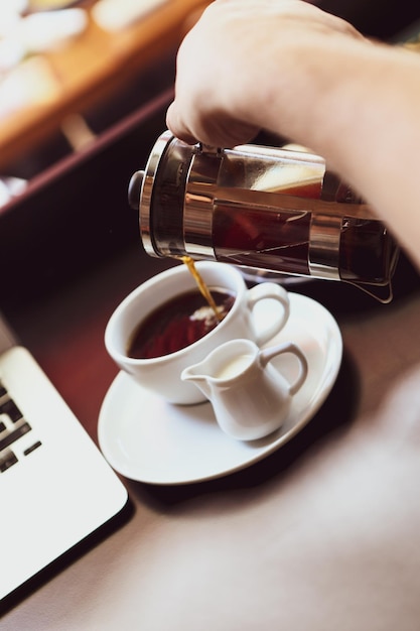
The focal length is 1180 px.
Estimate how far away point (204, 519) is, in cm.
70.9
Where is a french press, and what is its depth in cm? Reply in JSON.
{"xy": [260, 214], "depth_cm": 64.4}
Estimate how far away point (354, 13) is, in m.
1.032
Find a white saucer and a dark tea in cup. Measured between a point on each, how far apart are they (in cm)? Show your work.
White saucer: at (196, 428), depth ≈ 75.5 cm
Dark tea in cup: at (178, 324), depth ≈ 78.4 cm
Difference across the image ≈ 6.8 cm
Depth difference = 78.4 - 75.5 = 2.9 cm
Straight-line distance = √(difference across the image² + depth difference²) = √(6.8² + 2.9²) = 7.4 cm
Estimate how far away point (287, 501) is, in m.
0.697
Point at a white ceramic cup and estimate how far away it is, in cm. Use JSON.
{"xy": [195, 352], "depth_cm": 72.9}
